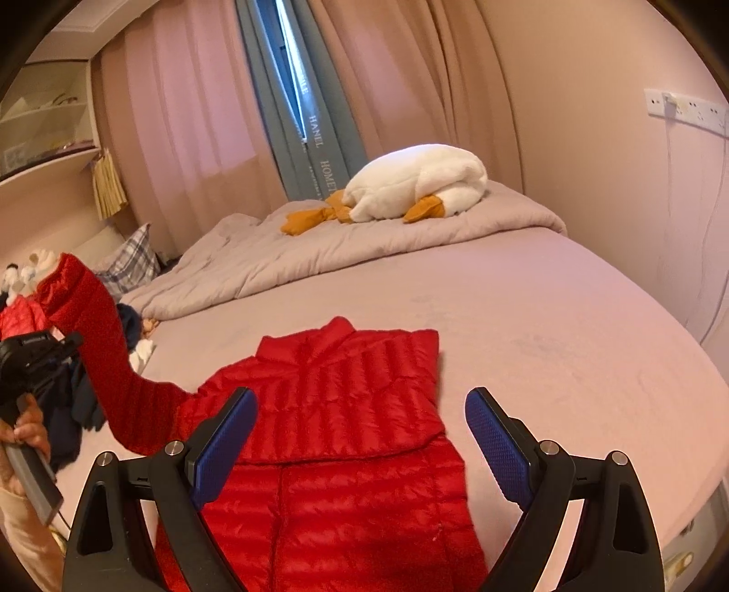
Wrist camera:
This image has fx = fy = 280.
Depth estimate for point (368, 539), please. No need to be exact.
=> About 20 cm
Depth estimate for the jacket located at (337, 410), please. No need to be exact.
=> About 33 cm
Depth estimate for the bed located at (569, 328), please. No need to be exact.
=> About 37 cm
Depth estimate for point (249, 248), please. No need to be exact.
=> About 100 cm
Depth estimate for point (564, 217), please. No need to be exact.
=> About 100 cm
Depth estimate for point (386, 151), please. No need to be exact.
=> About 121 cm
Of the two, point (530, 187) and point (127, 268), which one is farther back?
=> Point (530, 187)
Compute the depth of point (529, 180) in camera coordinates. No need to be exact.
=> About 118 cm
